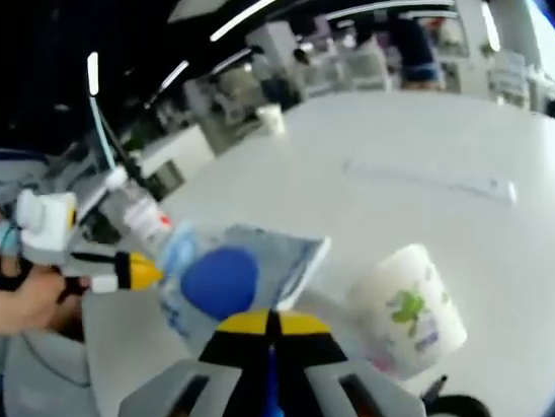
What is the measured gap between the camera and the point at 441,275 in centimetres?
15.6

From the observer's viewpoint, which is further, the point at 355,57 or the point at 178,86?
the point at 178,86

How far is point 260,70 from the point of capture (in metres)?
2.955

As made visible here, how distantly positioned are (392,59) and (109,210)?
3060 millimetres

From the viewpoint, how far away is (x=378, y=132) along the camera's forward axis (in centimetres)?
42.6

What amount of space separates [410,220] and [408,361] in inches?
6.84

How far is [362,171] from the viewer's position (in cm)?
33.1

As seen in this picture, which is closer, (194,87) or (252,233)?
(252,233)

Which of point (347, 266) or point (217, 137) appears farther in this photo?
point (217, 137)

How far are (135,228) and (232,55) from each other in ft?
15.854

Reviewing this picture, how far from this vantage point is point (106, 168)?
20.11 inches

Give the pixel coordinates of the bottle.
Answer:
(143,217)

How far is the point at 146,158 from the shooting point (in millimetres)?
1673

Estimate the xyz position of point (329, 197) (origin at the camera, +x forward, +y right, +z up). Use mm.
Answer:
(311, 77, 17)

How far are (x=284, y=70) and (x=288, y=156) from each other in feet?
10.702

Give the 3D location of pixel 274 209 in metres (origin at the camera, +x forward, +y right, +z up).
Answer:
(0.337, -0.004, -0.002)

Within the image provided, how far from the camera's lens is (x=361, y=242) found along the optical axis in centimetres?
22.9

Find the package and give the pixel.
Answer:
(292, 262)

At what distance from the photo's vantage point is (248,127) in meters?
3.674
